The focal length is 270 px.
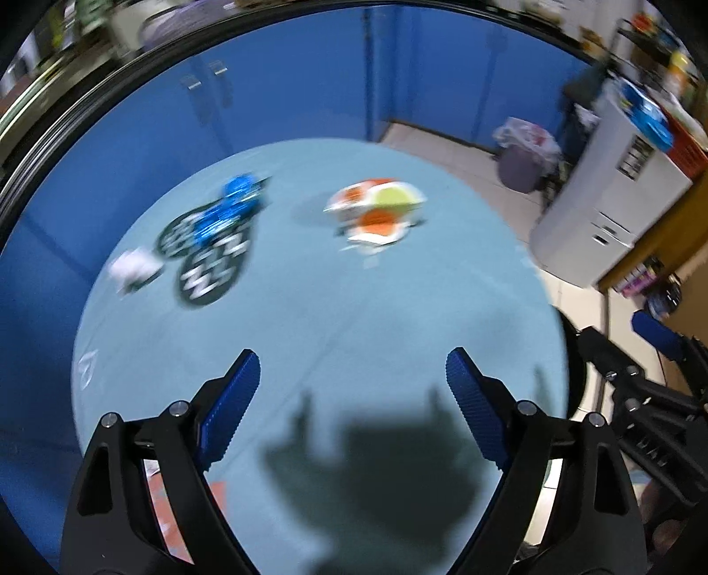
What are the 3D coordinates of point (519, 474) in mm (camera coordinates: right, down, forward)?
(40, 46, 44)

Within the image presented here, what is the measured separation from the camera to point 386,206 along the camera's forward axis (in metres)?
0.223

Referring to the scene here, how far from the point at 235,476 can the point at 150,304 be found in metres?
0.190

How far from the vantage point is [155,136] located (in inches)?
12.07

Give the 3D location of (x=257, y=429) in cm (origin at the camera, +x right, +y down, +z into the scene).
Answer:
(-7.1, 10.8, 17.3)

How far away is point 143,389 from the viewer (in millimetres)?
185

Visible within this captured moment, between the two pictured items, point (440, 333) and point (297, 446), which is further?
point (440, 333)

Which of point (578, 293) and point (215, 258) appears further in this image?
point (578, 293)

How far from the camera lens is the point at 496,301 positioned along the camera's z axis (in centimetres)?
21.1

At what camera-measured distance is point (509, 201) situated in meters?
1.067

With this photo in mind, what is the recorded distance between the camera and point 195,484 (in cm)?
4.2

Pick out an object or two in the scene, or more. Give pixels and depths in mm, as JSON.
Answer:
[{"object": "desk", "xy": [336, 318], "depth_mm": 213}]

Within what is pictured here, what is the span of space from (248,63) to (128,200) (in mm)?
356

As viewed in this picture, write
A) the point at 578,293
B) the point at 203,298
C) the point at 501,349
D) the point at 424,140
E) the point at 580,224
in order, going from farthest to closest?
the point at 424,140, the point at 578,293, the point at 580,224, the point at 203,298, the point at 501,349

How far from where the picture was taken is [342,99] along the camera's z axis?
780mm

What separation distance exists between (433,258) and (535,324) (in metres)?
0.111

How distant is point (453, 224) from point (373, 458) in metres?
0.218

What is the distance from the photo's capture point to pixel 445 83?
39.39 inches
